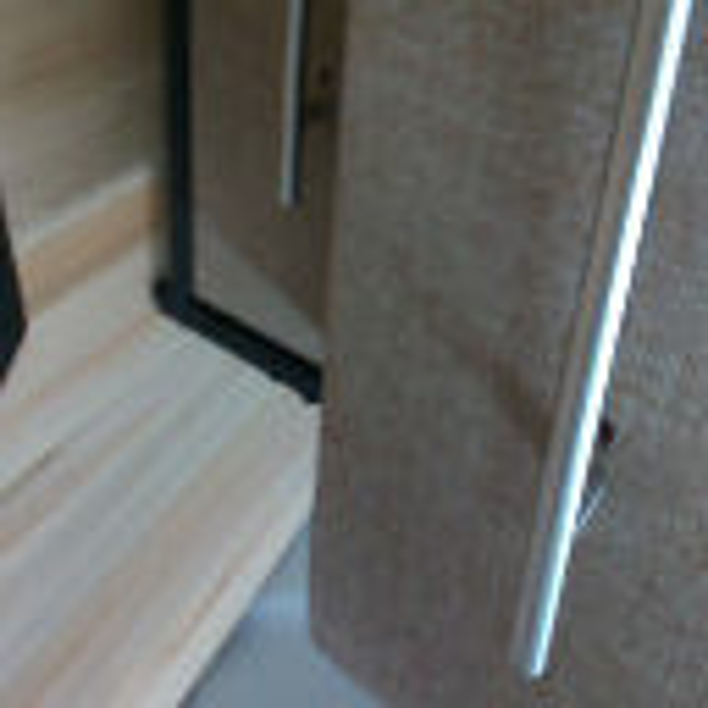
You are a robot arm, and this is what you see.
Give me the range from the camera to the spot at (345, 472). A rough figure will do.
28cm.
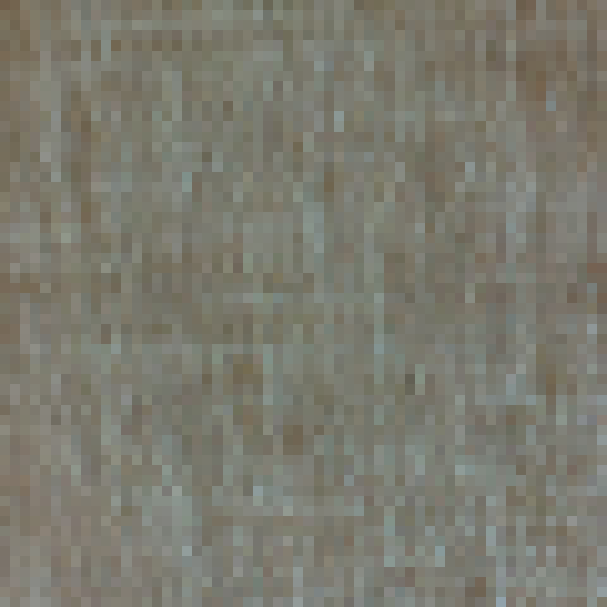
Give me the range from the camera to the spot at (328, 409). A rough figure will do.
33cm.
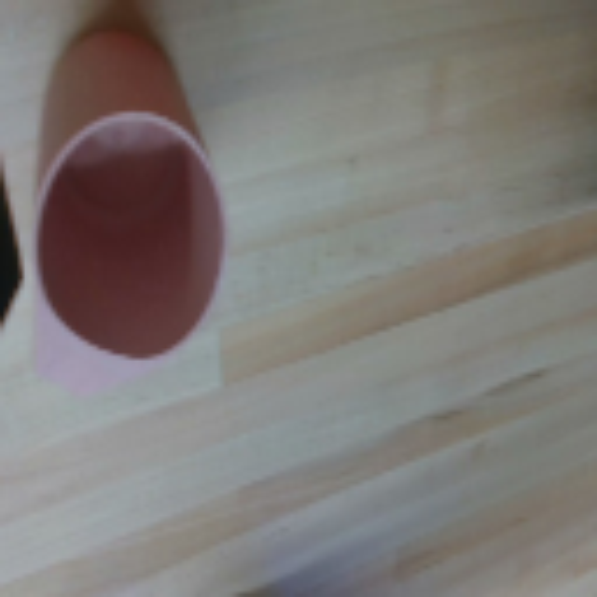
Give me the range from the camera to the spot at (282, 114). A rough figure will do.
32cm.
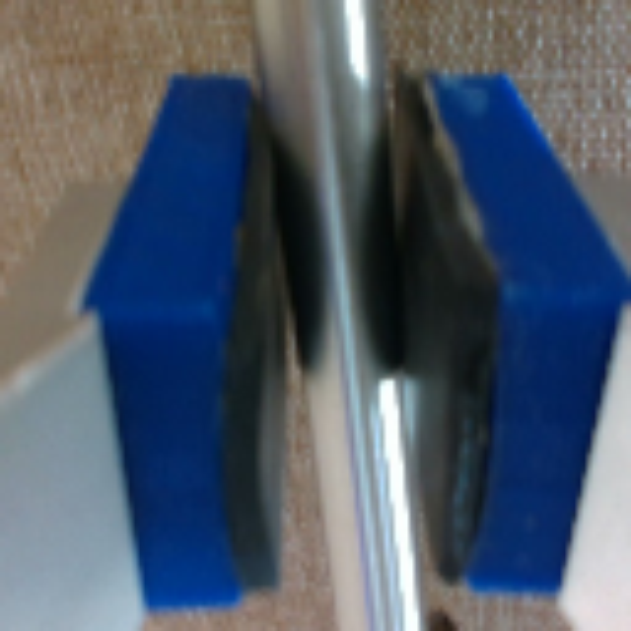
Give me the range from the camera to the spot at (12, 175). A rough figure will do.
24cm.
